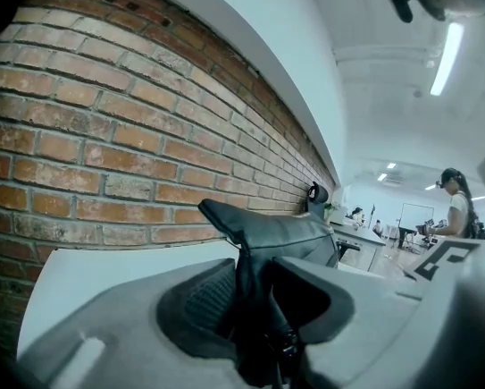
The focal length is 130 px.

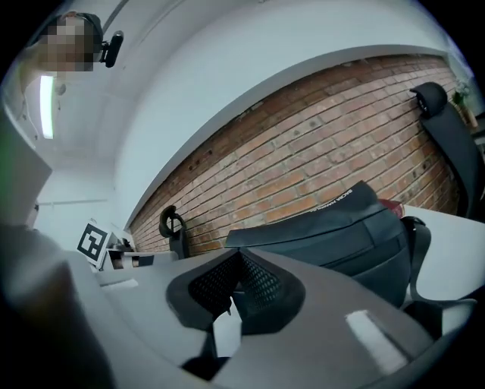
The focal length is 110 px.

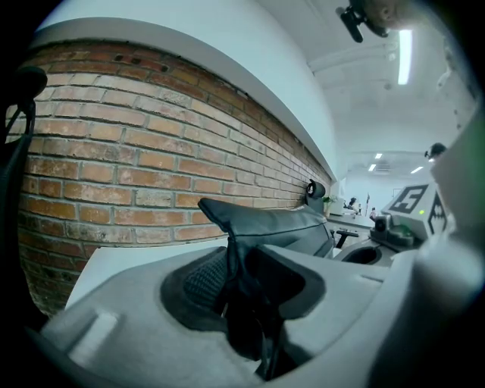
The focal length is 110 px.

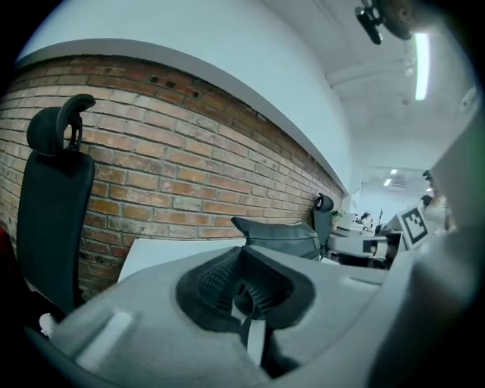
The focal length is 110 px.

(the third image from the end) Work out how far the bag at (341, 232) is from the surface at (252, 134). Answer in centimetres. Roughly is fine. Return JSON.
{"estimate_cm": 54}

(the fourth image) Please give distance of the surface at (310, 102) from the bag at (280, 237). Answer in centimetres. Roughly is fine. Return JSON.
{"estimate_cm": 96}

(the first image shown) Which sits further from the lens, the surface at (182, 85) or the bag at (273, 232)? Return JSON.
{"estimate": "surface at (182, 85)"}

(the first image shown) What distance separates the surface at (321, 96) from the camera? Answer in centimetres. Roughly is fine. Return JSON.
{"estimate_cm": 66}

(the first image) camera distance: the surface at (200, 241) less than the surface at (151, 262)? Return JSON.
{"estimate": false}

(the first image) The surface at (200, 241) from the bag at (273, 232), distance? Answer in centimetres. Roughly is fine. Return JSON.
{"estimate_cm": 39}

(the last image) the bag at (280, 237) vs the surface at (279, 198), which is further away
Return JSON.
{"estimate": "surface at (279, 198)"}

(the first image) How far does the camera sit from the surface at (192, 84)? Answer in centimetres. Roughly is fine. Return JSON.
{"estimate_cm": 31}

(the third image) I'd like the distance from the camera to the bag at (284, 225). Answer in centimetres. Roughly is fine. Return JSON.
{"estimate_cm": 14}

